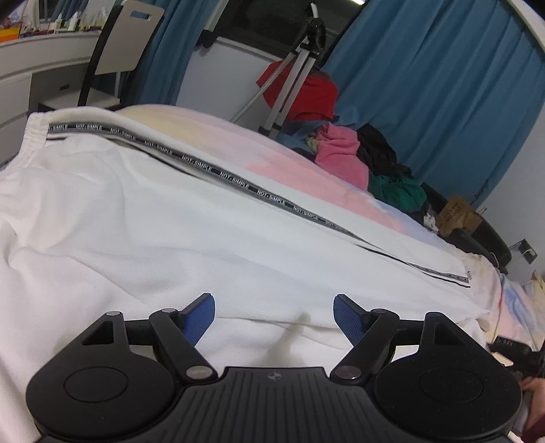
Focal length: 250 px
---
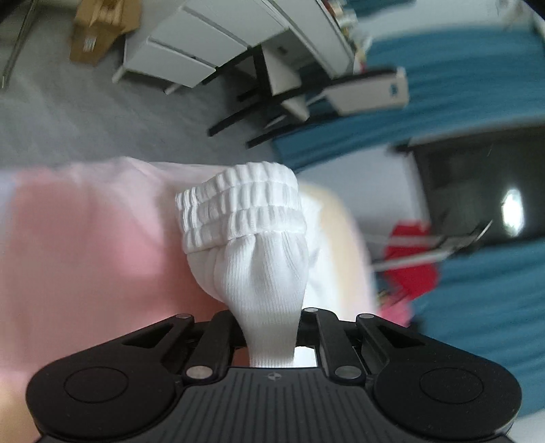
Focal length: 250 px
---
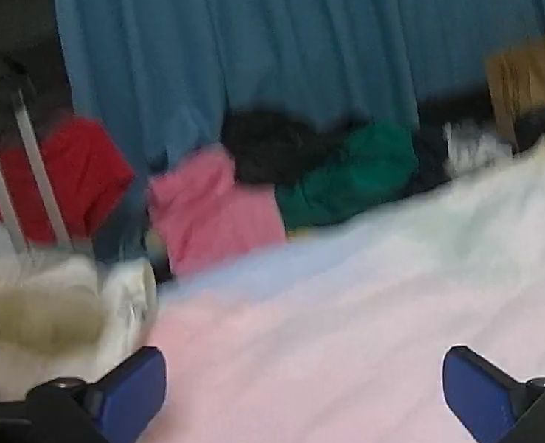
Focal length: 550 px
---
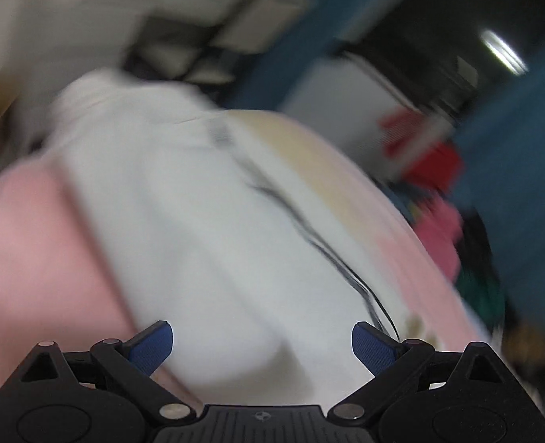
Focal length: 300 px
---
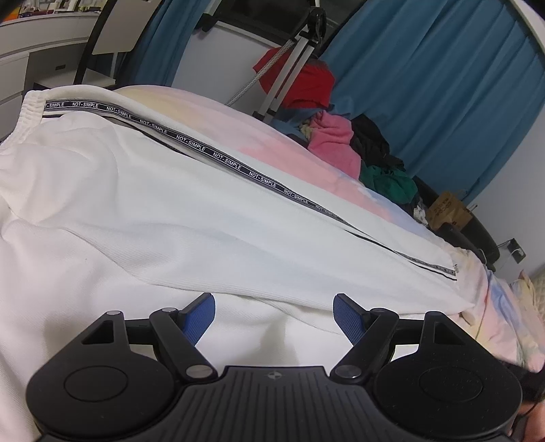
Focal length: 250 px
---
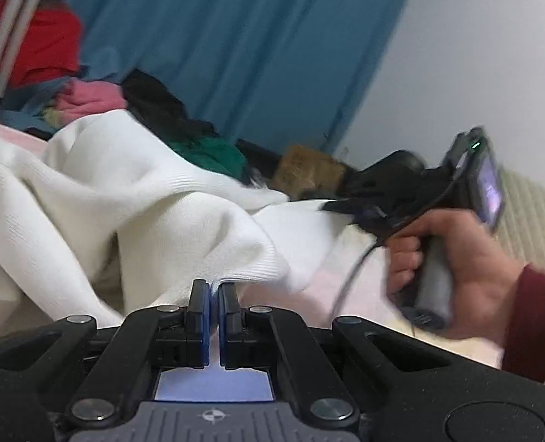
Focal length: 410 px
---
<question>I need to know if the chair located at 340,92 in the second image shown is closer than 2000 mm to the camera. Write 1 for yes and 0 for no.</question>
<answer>1</answer>
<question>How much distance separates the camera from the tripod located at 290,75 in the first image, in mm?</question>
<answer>929 mm</answer>
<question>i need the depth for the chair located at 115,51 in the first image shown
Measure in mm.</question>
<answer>725 mm</answer>
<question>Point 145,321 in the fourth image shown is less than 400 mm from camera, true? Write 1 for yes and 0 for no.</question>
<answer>1</answer>
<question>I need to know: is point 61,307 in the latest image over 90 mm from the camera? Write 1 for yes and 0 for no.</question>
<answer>1</answer>
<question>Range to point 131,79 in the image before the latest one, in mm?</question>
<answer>1278 mm</answer>
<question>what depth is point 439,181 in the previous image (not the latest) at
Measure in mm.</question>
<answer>1791 mm</answer>
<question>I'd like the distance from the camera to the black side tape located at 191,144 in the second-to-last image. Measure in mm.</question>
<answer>295 mm</answer>
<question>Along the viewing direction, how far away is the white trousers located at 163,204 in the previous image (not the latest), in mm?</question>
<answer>211 mm</answer>
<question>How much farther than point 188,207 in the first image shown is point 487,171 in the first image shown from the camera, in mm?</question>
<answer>1367 mm</answer>
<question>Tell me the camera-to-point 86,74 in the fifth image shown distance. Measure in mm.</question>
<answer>884 mm</answer>
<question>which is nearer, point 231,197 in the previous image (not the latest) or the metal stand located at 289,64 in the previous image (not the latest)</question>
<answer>Point 231,197 in the previous image (not the latest)</answer>
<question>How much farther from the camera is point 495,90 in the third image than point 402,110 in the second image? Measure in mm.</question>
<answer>236 mm</answer>
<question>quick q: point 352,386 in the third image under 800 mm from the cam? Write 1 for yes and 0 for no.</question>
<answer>1</answer>
